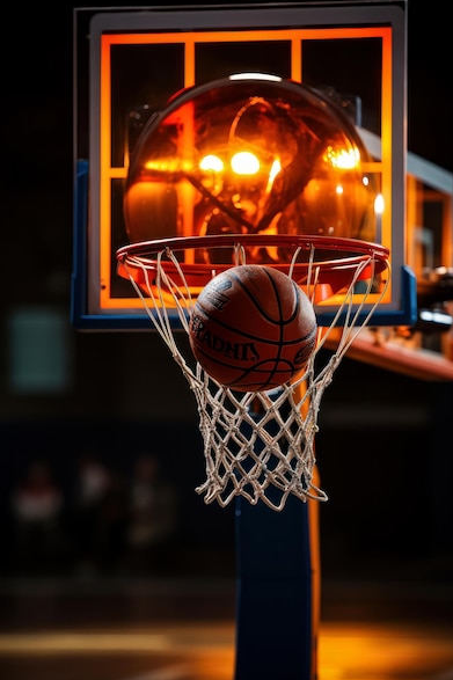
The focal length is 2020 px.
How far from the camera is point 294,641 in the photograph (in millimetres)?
8314

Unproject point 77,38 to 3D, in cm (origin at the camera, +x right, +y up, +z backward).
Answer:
(-53, 107, -716)

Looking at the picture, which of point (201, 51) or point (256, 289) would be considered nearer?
point (256, 289)

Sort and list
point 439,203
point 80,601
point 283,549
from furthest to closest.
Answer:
point 80,601, point 439,203, point 283,549

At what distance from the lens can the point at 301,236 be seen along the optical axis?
19.6 ft

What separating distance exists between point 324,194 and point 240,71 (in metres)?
0.62

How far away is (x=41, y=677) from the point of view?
1522 centimetres

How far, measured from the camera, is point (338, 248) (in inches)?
243

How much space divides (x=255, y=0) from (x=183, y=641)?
5.76 m

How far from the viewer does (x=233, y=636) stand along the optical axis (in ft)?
58.0

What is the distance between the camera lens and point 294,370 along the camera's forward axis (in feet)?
19.0

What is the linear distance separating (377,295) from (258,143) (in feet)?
2.19

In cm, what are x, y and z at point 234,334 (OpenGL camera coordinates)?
(2, 2, -566)

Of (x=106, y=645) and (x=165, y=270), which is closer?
(x=165, y=270)

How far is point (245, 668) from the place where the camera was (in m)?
8.36

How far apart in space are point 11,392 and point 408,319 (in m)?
21.7

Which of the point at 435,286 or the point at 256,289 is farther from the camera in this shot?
the point at 435,286

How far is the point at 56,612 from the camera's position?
1953 cm

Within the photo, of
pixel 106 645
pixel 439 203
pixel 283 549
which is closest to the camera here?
pixel 283 549

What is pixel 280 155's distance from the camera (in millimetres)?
6896

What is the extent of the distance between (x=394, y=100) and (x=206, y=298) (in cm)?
152

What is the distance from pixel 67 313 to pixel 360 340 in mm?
19861

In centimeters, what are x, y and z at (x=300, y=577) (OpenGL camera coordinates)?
(31, -98, -831)
